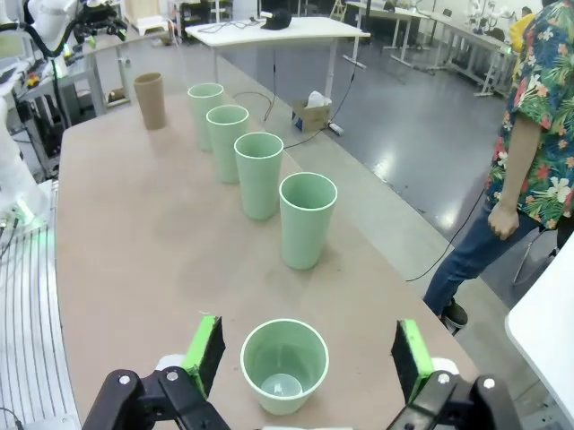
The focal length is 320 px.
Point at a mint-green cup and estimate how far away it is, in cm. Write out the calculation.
Location: (256, 197)
Edge pixels: (258, 133), (258, 219)
Size in the image = 219 − 133 = 86 px
Real size ≈ 17.5 cm
Depth = focal length × real size / size in the image = 320 × 17.5 / 86 = 65.1 cm
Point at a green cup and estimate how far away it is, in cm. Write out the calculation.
Location: (308, 193)
Edge pixels: (308, 172), (308, 268)
Size in the image = 268 − 172 = 96 px
Real size ≈ 16.9 cm
Depth = focal length × real size / size in the image = 320 × 16.9 / 96 = 56.3 cm
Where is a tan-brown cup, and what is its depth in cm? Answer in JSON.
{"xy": [148, 85], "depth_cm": 78.0}
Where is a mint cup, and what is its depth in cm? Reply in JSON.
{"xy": [200, 98], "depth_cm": 69.1}
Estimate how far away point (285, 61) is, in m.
3.886
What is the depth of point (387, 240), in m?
1.863
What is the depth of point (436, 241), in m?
1.883
